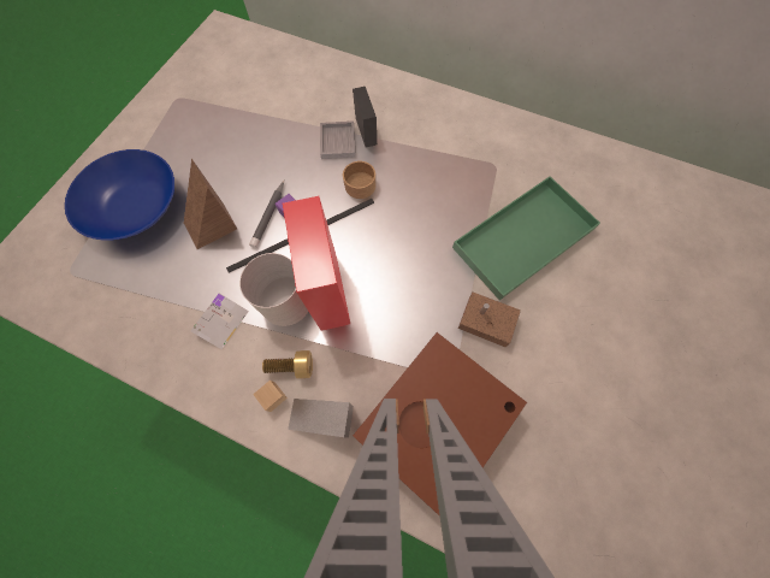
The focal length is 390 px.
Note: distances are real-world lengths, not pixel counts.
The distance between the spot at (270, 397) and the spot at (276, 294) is 154 mm.
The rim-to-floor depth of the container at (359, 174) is 26 mm.
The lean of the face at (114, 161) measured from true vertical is 37°.
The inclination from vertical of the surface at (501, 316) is 90°.
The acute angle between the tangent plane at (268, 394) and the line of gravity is 89°.
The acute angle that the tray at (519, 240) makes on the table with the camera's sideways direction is 36°.
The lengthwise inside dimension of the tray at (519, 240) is 201 mm.
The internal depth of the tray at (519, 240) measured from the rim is 19 mm.
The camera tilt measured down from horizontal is 69°.
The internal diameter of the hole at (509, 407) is 13 mm.
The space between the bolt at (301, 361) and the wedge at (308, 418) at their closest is 27 mm.
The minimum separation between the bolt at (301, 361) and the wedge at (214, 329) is 71 mm.
